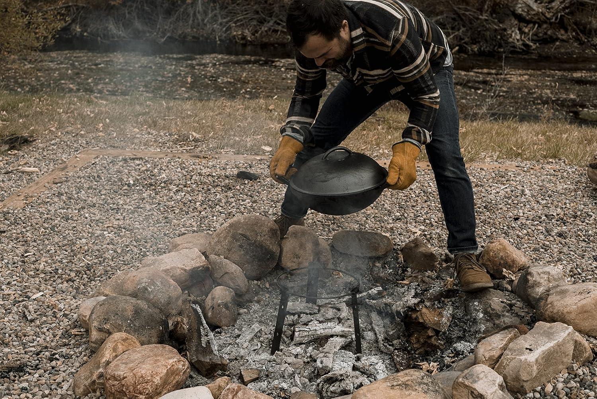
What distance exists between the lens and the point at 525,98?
10.5m

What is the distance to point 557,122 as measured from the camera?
8.43 metres

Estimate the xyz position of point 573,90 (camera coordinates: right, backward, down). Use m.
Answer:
(5.50, -10.98, -2.19)

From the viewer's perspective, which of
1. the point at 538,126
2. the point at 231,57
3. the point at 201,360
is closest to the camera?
the point at 201,360

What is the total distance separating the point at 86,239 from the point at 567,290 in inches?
118

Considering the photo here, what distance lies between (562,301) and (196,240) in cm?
212

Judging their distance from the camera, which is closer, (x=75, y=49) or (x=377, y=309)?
(x=377, y=309)

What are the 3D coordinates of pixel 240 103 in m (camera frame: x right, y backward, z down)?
(-0.91, -8.67, -1.52)

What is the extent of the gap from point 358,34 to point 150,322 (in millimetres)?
1700

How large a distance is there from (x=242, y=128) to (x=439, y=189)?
3877 millimetres

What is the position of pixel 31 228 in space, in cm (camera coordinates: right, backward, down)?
(-193, -396, 21)

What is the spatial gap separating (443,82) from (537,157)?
2.99 m

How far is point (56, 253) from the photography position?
359cm

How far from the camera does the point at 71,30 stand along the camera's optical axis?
1745 cm

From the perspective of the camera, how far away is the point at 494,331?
2.60 meters

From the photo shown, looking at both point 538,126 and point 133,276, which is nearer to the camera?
point 133,276

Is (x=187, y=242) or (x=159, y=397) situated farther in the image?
(x=187, y=242)

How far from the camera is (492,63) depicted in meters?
13.5

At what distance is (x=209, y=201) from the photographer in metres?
4.41

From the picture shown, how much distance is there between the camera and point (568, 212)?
409 cm

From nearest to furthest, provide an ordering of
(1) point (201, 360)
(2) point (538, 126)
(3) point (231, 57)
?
(1) point (201, 360)
(2) point (538, 126)
(3) point (231, 57)

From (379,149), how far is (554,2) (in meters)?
12.2

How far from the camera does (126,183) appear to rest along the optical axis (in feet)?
15.7
